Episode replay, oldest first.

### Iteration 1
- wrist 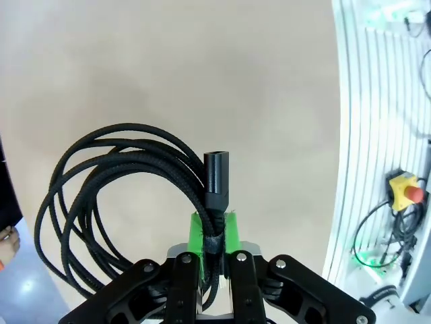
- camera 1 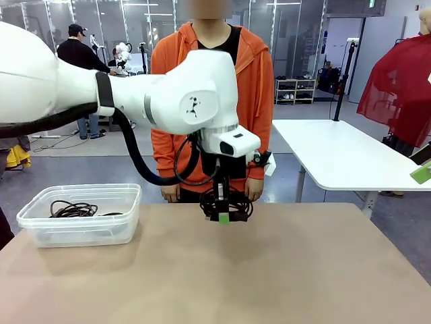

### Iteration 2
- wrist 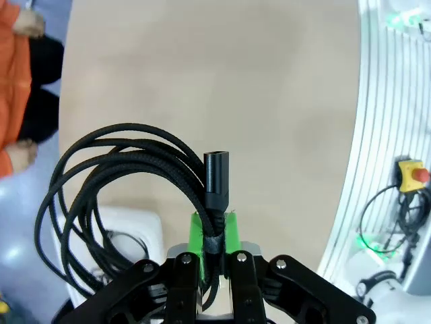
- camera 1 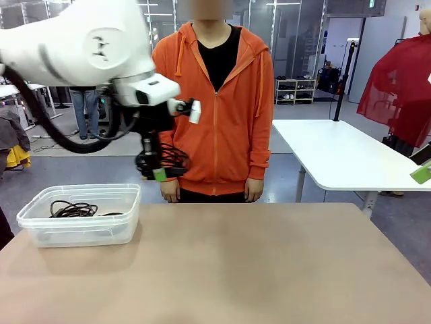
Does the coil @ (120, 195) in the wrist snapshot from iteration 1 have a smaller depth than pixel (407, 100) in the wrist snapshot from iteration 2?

Yes.

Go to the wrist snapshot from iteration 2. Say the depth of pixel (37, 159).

Approximately 147.3 centimetres.

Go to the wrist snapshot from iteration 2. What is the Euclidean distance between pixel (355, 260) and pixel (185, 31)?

Approximately 73.0 centimetres.

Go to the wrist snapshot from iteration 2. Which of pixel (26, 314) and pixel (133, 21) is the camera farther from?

Pixel (26, 314).

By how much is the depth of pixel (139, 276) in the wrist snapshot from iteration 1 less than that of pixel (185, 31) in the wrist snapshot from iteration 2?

29.8 centimetres.

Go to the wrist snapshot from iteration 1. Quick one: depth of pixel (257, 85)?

Approximately 32.2 centimetres.

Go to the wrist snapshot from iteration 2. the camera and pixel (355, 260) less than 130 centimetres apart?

Yes.

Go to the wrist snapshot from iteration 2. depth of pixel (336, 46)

Approximately 37.6 centimetres.

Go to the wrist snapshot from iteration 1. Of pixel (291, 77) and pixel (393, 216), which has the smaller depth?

Pixel (291, 77).

